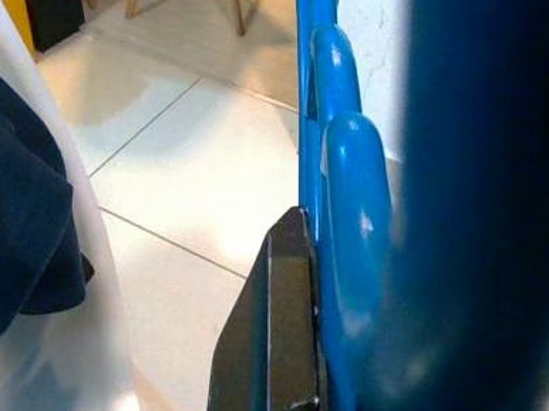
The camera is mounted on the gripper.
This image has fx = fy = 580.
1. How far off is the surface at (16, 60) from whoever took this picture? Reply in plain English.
It's 45.3cm away.
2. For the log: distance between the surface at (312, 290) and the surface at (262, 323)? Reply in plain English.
Around 0.8cm, point to point.
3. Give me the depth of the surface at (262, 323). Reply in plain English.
About 7.5cm from the camera.
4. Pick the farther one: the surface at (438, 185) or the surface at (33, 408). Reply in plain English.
The surface at (33, 408).
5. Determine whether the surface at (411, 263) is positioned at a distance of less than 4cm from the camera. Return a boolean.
false
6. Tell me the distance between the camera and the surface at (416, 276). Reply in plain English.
6.3cm.
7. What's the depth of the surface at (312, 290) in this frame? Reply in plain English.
I'd say 7.8cm.
